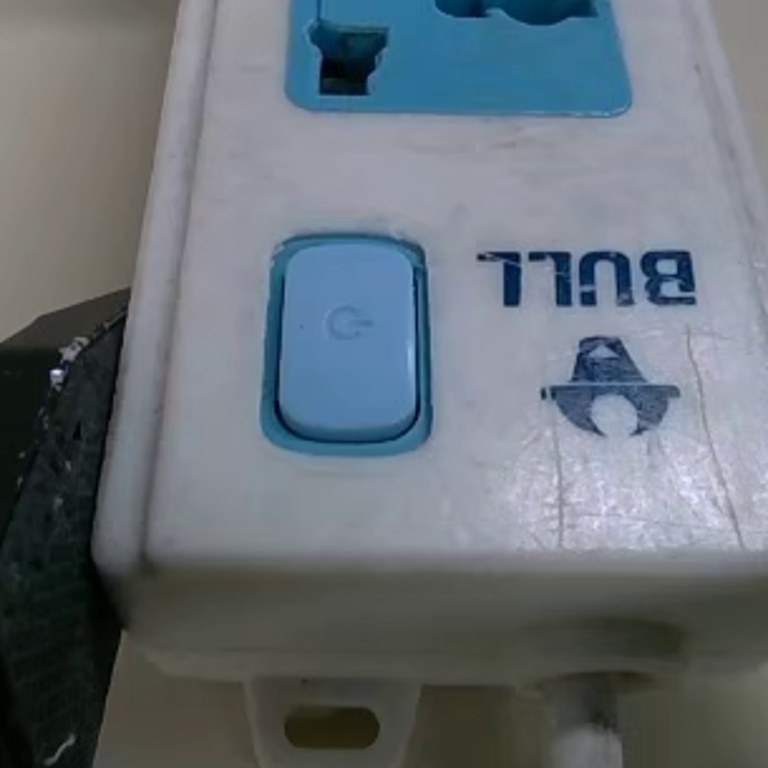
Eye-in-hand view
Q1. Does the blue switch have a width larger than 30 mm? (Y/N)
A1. N

